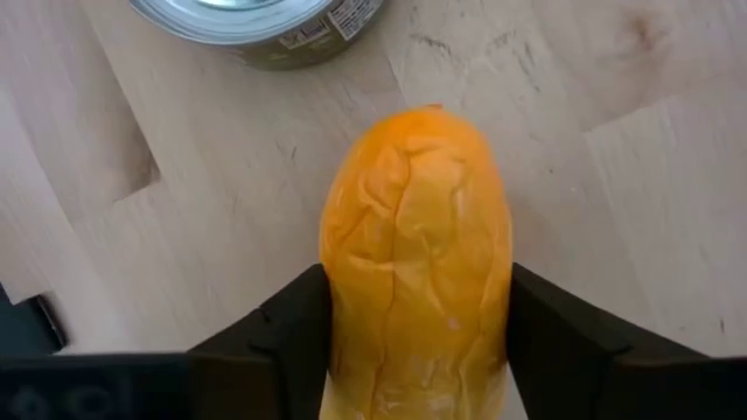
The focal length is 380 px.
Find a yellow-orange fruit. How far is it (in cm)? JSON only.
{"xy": [416, 244], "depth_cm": 8.1}
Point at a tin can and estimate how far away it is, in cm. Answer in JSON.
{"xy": [263, 18], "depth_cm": 9.6}
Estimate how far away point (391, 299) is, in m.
0.082
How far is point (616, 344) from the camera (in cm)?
6.0
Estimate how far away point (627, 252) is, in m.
0.123
